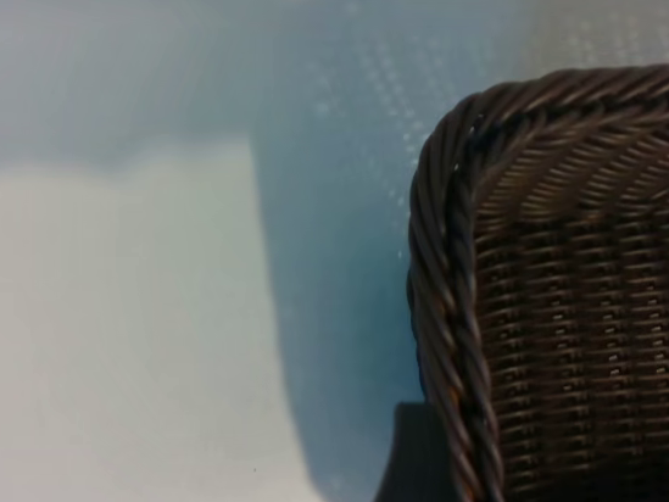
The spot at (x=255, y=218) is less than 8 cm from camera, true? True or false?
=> False.
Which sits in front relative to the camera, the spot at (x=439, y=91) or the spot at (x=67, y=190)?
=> The spot at (x=67, y=190).
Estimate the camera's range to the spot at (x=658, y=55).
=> 23.0 cm.
